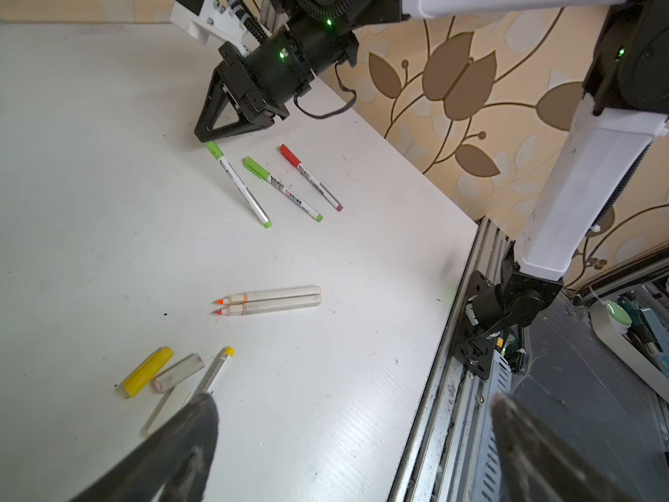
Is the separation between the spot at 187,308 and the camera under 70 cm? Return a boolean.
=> True
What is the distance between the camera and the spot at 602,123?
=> 24 cm
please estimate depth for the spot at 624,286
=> 58 cm
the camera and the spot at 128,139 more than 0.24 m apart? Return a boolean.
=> True
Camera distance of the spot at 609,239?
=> 57 cm
